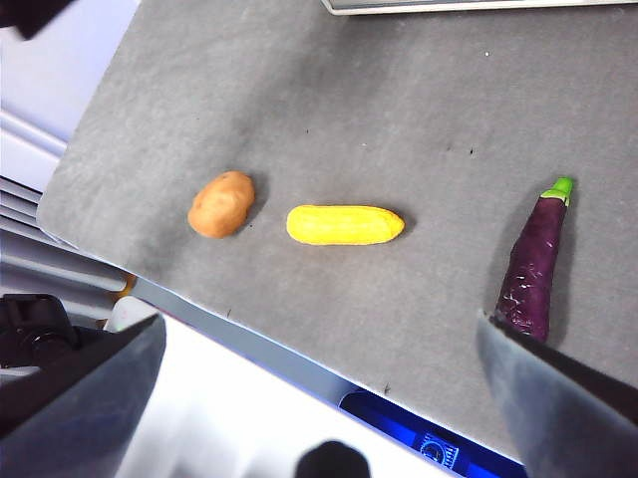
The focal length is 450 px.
Point to the orange-brown vegetable.
(222, 203)
Please verify whether the lens is less than 90 cm from the point at (588, 278). True or false?
true
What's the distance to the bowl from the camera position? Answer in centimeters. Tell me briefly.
I can't see the bowl here.
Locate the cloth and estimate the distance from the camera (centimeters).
I can't find the cloth in this picture.
What's the length of the vector from the point at (144, 278) to the corn at (345, 224)? Answer in centimeters. Tell me briefly.
It comes to 34.1 cm.
